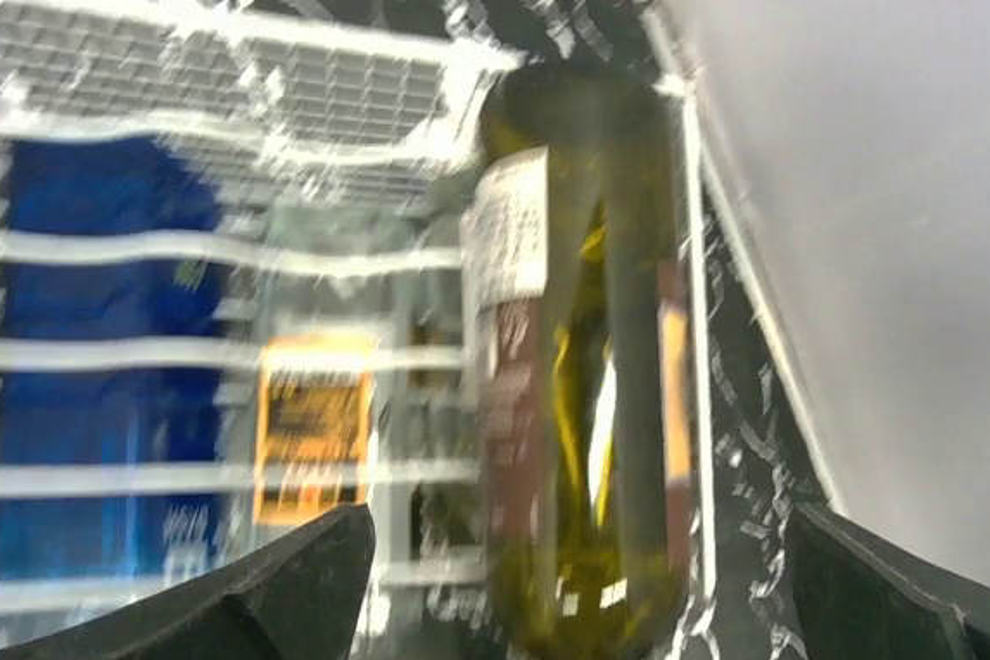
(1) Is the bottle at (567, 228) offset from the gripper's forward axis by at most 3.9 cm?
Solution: Yep.
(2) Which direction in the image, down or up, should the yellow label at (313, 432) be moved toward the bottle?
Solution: Up.
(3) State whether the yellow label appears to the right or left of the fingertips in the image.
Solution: Left.
